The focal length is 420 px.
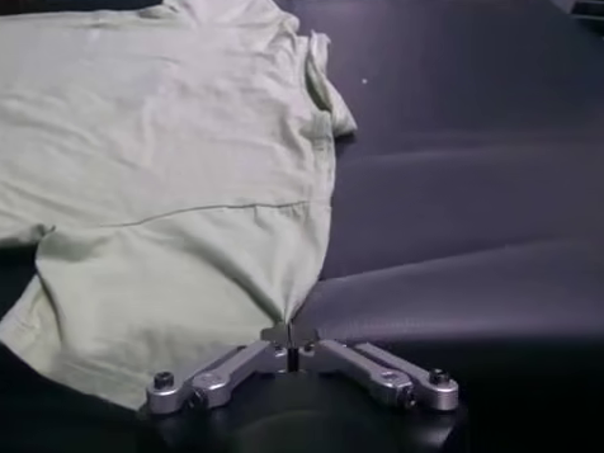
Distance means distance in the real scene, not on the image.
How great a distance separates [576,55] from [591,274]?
34.8cm

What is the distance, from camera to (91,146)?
346 mm

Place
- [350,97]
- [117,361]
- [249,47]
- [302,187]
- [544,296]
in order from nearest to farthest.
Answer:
[117,361] → [544,296] → [302,187] → [350,97] → [249,47]

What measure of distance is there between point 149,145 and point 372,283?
22.3cm

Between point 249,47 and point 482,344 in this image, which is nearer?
point 482,344

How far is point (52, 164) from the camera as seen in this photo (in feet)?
1.064

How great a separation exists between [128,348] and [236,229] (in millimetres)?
103

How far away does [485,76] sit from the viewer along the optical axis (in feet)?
1.527

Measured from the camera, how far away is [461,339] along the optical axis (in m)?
0.242

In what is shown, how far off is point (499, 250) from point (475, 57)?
0.303 m

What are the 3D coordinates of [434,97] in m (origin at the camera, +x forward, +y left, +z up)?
(0.431, -0.132, 0.129)

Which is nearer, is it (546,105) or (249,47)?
(546,105)

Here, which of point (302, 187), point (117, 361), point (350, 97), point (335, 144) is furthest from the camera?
point (350, 97)

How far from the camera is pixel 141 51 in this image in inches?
19.10

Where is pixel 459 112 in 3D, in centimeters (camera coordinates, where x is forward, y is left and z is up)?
(41.3, -15.0, 10.9)

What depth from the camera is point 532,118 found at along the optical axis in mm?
410

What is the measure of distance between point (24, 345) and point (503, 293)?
0.279m

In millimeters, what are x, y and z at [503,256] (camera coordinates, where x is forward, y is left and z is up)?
(286, -132, -20)

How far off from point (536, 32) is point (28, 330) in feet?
2.086

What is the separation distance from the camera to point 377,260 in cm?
27.8

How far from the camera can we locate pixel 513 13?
23.57 inches

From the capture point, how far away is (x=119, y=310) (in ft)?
0.766

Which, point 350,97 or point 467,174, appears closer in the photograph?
point 467,174
